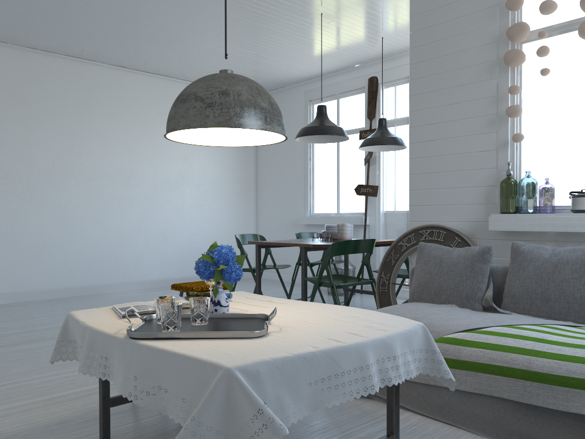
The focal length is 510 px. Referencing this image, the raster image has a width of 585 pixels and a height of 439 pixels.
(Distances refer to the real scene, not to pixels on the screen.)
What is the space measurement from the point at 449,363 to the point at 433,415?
13.4 inches

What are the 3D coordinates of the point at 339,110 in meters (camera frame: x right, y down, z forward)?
(0.80, -2.02, 8.66)

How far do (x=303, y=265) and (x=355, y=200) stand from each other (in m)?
3.37

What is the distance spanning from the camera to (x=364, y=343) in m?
2.02

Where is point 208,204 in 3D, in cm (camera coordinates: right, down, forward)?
(-158, -45, 947)

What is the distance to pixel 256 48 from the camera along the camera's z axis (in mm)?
7381

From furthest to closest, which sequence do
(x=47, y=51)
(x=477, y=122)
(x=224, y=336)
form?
(x=47, y=51)
(x=477, y=122)
(x=224, y=336)

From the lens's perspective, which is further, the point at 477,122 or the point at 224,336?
the point at 477,122

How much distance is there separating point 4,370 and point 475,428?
11.5ft

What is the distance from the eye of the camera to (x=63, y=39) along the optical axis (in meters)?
6.99

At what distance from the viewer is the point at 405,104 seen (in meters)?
7.68

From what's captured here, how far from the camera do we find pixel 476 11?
4.30 metres

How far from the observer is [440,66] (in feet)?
14.9

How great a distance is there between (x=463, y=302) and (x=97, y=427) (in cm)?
254

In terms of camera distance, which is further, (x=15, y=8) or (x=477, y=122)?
(x=15, y=8)

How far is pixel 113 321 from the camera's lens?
94.1 inches

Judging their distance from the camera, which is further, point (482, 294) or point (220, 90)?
point (482, 294)

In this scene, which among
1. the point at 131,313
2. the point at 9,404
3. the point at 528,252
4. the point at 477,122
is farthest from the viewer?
the point at 477,122

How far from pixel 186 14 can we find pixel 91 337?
498cm

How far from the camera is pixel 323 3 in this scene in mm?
5853

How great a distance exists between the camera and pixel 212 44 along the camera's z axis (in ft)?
23.6

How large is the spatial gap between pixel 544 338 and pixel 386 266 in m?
2.17

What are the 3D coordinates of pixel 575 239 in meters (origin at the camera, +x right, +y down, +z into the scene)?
(2.10, 0.08, 3.76)
